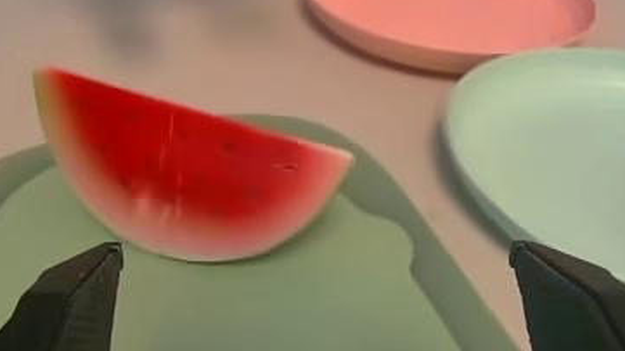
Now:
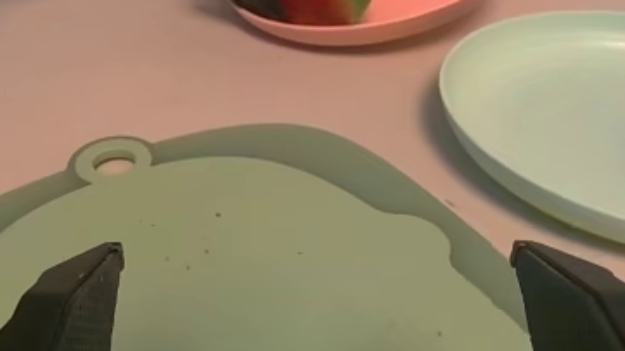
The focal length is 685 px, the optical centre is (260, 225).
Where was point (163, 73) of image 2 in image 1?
[215, 55]
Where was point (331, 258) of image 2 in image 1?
[310, 246]
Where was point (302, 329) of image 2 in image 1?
[266, 302]
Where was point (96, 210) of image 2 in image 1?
hidden
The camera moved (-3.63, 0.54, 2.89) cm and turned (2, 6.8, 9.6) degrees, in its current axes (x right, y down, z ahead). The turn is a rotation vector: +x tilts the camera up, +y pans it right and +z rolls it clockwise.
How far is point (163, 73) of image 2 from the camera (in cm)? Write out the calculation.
In image 1: (215, 55)
Lens distortion: small
With the camera's turn undone = (215, 55) rotated by (-2, -6.8, -9.6) degrees = (107, 94)
Shift in x = 107 - 163 = -56 px
Pixels from centre = 107 - 260 = -153 px
Depth = (focal length * move right - pixels from centre * move ahead) / shift = (685 * (-3.63) - (-153) * 2.89) / (-56) = (-2486.55 - (-442.17)) / (-56) = -2044.38 / (-56) = 36.5 cm
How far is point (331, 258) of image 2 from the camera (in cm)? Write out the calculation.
In image 1: (310, 246)
Lens distortion: small
With the camera's turn undone = (310, 246) rotated by (-2, -6.8, -9.6) degrees = (234, 268)
Shift in x = 234 - 331 = -97 px
Pixels from centre = 234 - 260 = -26 px
Depth = (focal length * move right - pixels from centre * move ahead) / shift = (685 * (-3.63) - (-26) * 2.89) / (-97) = (-2486.55 - (-75.14)) / (-97) = -2411.41 / (-97) = 24.9 cm
